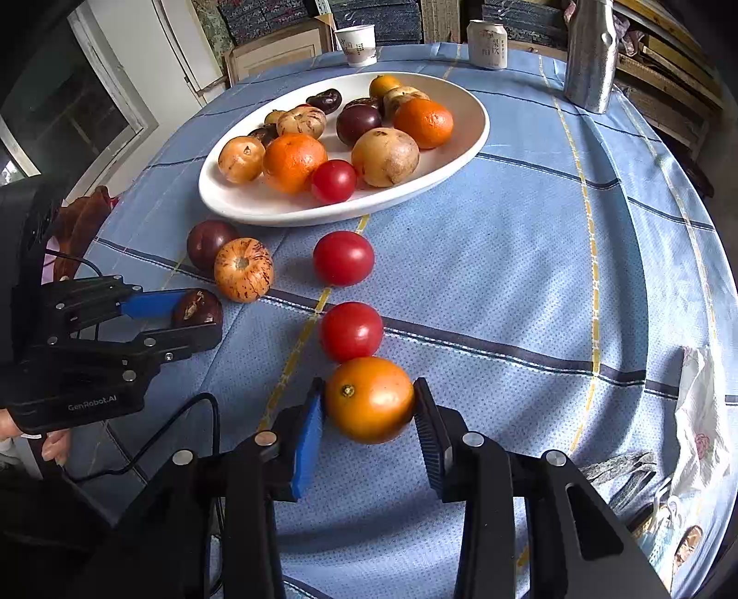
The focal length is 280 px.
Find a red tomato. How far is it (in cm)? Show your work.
Pixel: (352, 329)
Opposite edges: (320, 338), (382, 323)
Apparent span = √((382 − 320)² + (338 − 323)²) = 64 px
Actual span ≈ 2.9 cm
Distance from the camera = focal length × actual span ÷ apparent span = 280 × 2.9 ÷ 64 = 12.7 cm
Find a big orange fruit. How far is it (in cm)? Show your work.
Pixel: (367, 391)
Opposite edges: (325, 400), (413, 400)
Apparent span = 413 − 325 = 88 px
Actual span ≈ 3.3 cm
Distance from the camera = focal length × actual span ÷ apparent span = 280 × 3.3 ÷ 88 = 10.5 cm
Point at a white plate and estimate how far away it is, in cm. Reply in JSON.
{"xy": [252, 202], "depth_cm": 20.3}
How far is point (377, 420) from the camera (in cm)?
9.7
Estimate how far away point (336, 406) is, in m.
0.10
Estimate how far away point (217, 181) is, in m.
0.21
